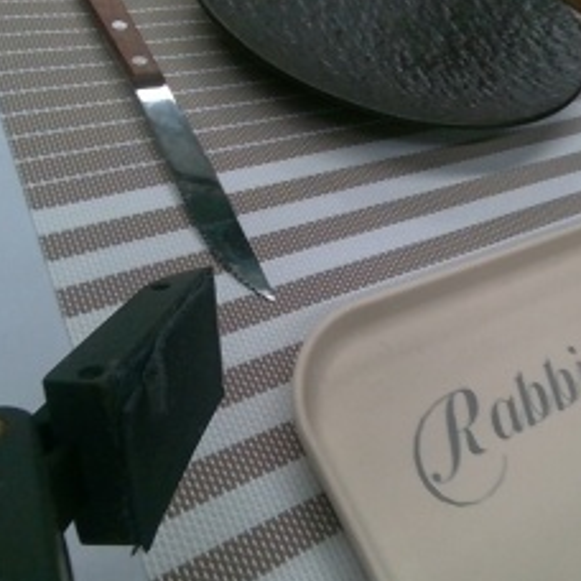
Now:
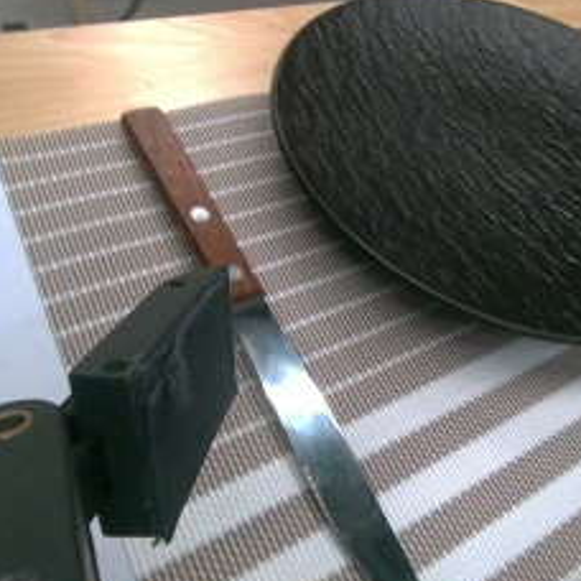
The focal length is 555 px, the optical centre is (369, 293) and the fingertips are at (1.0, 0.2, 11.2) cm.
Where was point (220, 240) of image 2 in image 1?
[133, 42]
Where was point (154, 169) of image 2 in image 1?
out of view
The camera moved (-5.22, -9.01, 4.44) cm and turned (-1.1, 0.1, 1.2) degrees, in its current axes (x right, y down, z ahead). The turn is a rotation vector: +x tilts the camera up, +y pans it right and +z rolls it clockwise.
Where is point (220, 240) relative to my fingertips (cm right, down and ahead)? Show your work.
Match in image 1: (133, 42)
Lens distortion: small
Corrected for the turn = (133, 42) rotated by (1.1, -0.1, -1.2) degrees = (124, 34)
Parallax in y = 34 − 240 = -206 px
Pixels from centre = 34 − 293 = -259 px
Depth = (focal length × move down − pixels from centre × move ahead) / parallax = (555 × (-9.01) − (-259) × 4.44) / (-206) = (-5000.55 − (-1149.96)) / (-206) = -3850.59 / (-206) = 18.7 cm
Right of the camera = (x − centre x) × depth / focal length = (220 − 369) × 18.7 / 555 = -5.0 cm
Down from the camera = (y − centre y) × depth / focal length = (240 − 293) × 18.7 / 555 = -1.8 cm
Offset = (right, down, depth) − fingertips = (-5.0, -1.8, 18.7) − (1.0, 0.2, 11.2) = (-6.0, -2.0, 7.5) cm
Between the fingers? no
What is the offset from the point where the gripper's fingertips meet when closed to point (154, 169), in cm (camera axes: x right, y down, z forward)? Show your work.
Match in image 1: out of view, so can't triangulate
Depth ≈ 19.8 cm
Right of the camera = (x − centre x) × depth / focal length = (154 − 369) × 19.8 / 555 = -7.7 cm
Down from the camera = (y − centre y) × depth / focal length = (169 − 293) × 19.8 / 555 = -4.4 cm
Offset = (right, down, depth) − fingertips = (-7.7, -4.4, 19.8) − (1.0, 0.2, 11.2) = (-8.7, -4.6, 8.6) cm
Between the fingers? no
